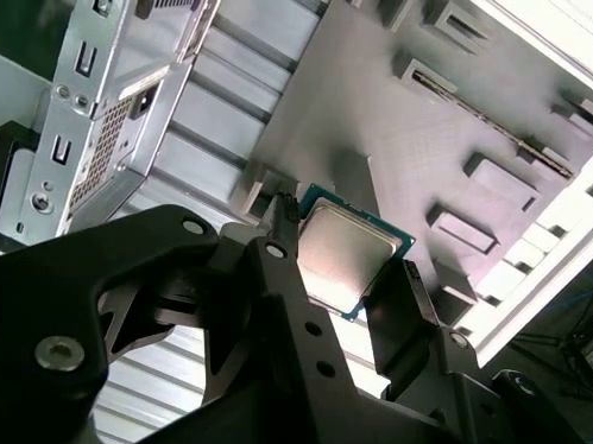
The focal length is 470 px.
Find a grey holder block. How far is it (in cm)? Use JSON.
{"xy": [481, 171], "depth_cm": 34.1}
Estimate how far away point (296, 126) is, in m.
0.34
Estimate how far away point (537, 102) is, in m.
0.32
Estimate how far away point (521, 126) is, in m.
0.33
